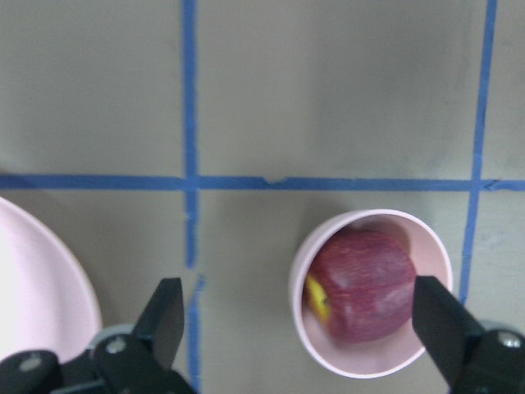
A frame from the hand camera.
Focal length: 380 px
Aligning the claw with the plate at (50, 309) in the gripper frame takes 0.16 m left and 0.06 m down.
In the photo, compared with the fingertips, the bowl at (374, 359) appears lower.
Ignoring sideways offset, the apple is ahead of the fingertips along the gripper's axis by 0.09 m.
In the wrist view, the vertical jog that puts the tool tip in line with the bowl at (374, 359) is 0.10 m down.
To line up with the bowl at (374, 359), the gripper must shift right.
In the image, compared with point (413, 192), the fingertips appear lower.
